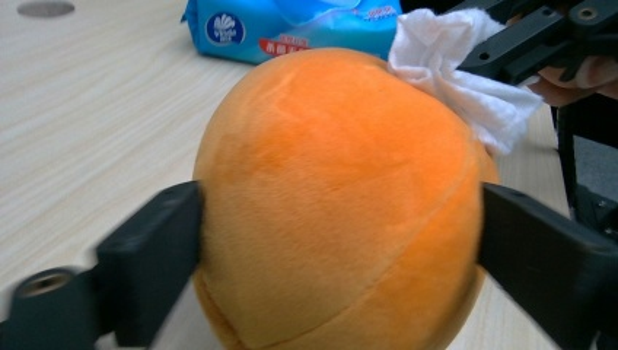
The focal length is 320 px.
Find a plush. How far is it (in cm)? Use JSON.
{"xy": [344, 165], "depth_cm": 7.5}
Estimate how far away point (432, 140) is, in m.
0.08
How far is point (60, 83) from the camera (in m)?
0.25
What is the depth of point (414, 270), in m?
0.07
